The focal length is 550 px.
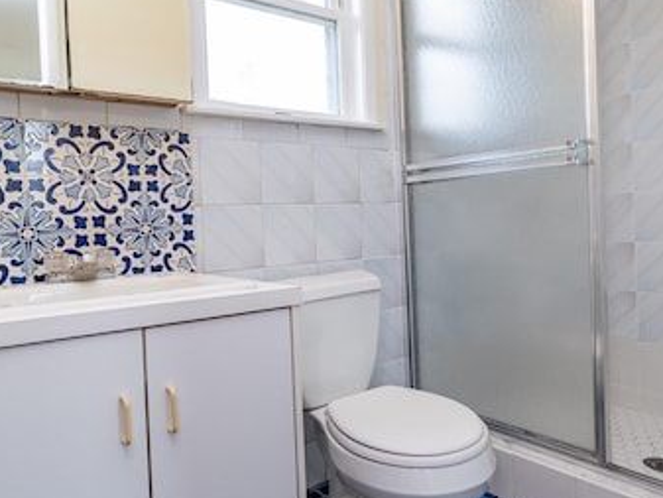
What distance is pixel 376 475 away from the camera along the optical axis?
4.33 ft

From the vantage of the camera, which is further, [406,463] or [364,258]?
[364,258]

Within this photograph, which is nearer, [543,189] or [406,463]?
[406,463]

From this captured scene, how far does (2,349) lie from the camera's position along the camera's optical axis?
904 millimetres

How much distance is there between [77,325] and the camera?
3.17ft

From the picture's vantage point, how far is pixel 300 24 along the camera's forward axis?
2.09 metres

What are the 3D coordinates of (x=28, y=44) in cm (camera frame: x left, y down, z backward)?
(77, -52, -138)

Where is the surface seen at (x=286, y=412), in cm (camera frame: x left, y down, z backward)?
(10, 36, -123)

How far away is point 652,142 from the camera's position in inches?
88.4

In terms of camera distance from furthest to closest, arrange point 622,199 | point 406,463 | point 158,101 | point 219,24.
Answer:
point 622,199, point 219,24, point 158,101, point 406,463

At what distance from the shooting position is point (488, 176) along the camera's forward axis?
1.90 m

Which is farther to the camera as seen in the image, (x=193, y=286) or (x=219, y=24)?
(x=219, y=24)

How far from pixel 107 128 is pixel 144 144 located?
109mm

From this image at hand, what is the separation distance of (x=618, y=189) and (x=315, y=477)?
174 centimetres

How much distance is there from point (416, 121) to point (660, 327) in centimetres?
134

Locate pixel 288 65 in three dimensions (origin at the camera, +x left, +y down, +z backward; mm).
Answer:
(163, -695, -2059)

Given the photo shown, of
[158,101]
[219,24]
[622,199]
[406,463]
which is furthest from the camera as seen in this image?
[622,199]

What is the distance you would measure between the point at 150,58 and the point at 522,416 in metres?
1.65

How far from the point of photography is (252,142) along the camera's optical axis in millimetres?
1801

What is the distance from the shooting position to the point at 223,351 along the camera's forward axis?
44.8 inches

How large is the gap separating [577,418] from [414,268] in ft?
2.64

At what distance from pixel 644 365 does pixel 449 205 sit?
1132 millimetres

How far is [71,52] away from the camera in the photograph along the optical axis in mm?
1438
